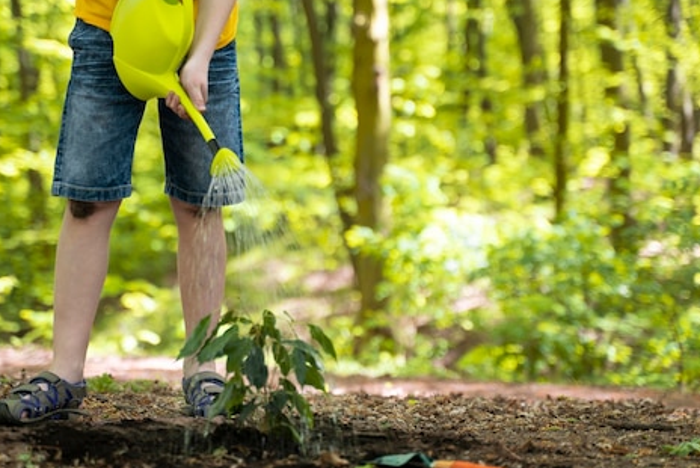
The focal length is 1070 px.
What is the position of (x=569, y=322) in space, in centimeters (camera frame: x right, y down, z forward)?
(168, 68, 832)

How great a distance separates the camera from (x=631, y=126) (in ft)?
47.0

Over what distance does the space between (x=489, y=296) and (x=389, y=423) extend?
5681 mm

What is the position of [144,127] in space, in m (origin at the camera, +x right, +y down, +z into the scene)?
(-2.58, -1.33, 13.37)

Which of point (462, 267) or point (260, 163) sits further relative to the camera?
point (260, 163)

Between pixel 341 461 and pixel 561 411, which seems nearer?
pixel 341 461

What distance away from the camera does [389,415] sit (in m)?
3.32

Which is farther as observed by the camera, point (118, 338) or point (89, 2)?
point (118, 338)

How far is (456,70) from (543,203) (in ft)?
7.57

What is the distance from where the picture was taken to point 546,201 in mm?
15432

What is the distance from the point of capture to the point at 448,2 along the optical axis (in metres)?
19.5

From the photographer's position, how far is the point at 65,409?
9.51ft

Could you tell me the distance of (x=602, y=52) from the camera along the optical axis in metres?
13.5

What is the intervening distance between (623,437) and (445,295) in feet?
19.5

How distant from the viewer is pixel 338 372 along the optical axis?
7.88 metres

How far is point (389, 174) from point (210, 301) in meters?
6.59

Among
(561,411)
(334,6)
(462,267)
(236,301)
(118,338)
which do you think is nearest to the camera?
(236,301)

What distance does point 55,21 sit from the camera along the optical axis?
45.5ft

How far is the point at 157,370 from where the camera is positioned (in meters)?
6.44

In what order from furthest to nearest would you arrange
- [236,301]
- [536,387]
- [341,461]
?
[536,387], [236,301], [341,461]

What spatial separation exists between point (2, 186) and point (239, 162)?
1164cm

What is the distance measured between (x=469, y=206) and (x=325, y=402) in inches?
394

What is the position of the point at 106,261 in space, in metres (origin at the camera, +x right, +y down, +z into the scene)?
(-0.69, 0.08, 3.02)
